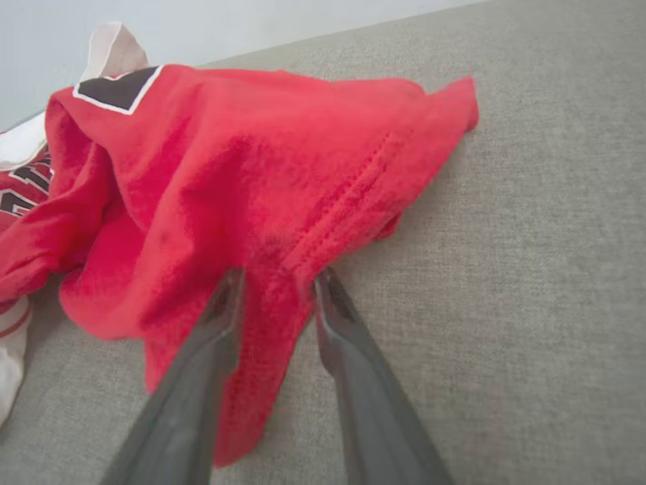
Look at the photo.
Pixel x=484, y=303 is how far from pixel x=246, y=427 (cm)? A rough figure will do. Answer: 9
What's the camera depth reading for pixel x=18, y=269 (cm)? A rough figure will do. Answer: 13
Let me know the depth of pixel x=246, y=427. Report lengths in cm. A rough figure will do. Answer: 10
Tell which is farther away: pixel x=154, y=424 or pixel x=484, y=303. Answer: pixel x=484, y=303
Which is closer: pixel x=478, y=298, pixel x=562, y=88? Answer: pixel x=478, y=298
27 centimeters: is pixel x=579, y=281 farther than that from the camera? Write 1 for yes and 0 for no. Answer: 0
